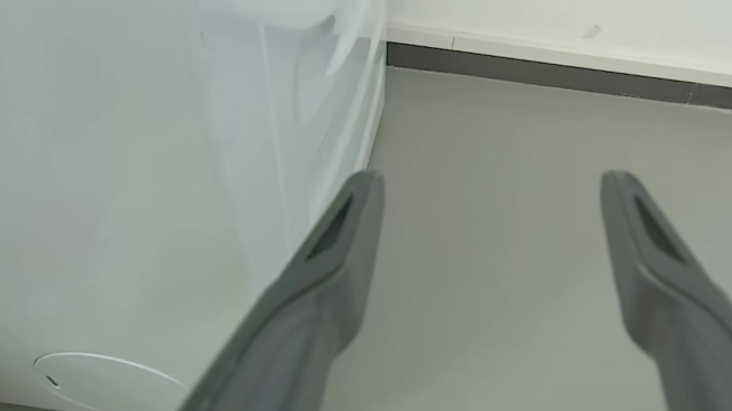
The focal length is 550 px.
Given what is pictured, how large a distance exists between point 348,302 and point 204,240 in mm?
224

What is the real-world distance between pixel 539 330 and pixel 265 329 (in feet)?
1.775

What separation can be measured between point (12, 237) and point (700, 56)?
886mm

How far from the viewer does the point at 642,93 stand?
845 mm

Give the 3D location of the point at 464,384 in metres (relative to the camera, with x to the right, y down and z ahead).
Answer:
(0.095, 0.171, 0.538)

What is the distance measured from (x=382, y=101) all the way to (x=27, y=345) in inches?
21.51

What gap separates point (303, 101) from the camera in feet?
1.224

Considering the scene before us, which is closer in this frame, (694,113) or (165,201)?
(165,201)

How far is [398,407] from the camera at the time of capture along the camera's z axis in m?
0.527

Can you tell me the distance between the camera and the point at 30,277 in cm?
35.3

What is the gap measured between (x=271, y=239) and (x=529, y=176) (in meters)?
0.476

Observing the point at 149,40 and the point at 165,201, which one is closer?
the point at 149,40

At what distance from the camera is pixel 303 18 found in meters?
0.345

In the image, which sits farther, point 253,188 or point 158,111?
point 253,188

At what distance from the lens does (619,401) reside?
0.512 m

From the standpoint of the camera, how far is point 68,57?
229 mm

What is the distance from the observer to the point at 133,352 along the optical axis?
40.6 cm

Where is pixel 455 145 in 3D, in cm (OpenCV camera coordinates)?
(12.8, -8.7, 78.5)

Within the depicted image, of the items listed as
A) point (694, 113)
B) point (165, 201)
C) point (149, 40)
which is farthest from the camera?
point (694, 113)

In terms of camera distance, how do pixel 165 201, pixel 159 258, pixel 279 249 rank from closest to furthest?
pixel 165 201
pixel 159 258
pixel 279 249

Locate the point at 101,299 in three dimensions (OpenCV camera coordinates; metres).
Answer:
(-0.148, 0.053, 0.359)

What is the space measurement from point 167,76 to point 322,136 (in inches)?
8.73

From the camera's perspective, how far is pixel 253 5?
261mm
